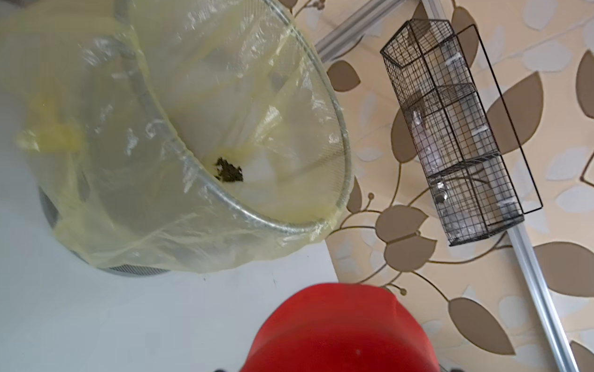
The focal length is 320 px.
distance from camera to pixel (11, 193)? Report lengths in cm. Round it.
approximately 39 centimetres

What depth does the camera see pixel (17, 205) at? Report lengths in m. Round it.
approximately 0.39 metres

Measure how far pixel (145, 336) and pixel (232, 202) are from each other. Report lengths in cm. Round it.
approximately 29 centimetres

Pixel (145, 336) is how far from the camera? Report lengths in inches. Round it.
approximately 17 inches

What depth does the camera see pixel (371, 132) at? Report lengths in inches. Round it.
approximately 30 inches

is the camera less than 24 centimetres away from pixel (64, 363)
no

